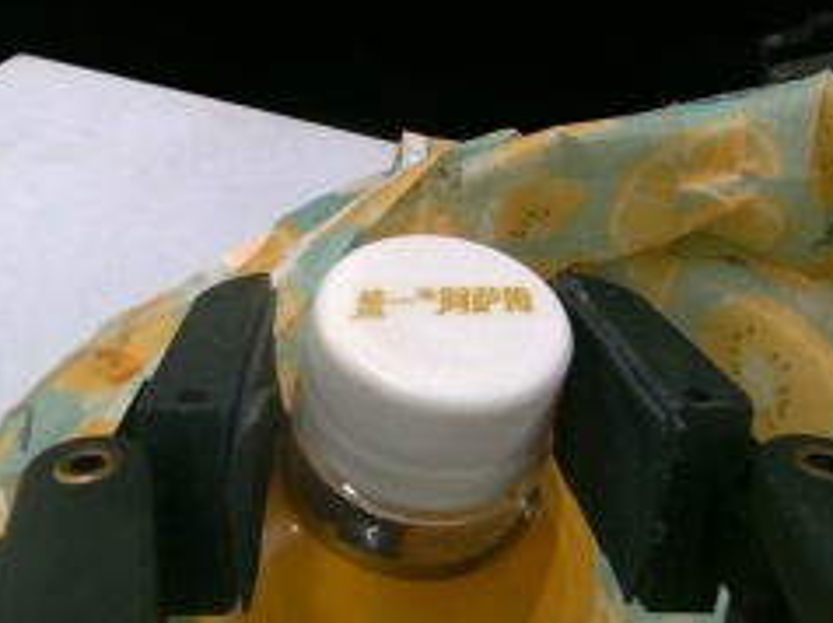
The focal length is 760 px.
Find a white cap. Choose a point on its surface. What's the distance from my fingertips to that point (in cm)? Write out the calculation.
Where the fingertips would meet: at (409, 331), depth: about 11.2 cm
White cap: at (439, 330), depth: about 7.0 cm
Ahead = object depth - fingertip depth = 7.0 - 11.2 = -4.2 cm
Right of the fingertips: about -0.1 cm
Down from the fingertips: about -0.3 cm
Total distance = sqrt(ahead^2 + right^2 + down^2) = sqrt((-4.2)^2 + (-0.1)^2 + (-0.3)^2) = 4.2 cm
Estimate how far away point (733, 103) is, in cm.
20.7
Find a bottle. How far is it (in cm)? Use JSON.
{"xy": [425, 596], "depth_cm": 7.8}
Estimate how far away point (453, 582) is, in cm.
7.8
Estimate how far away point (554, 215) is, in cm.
22.1
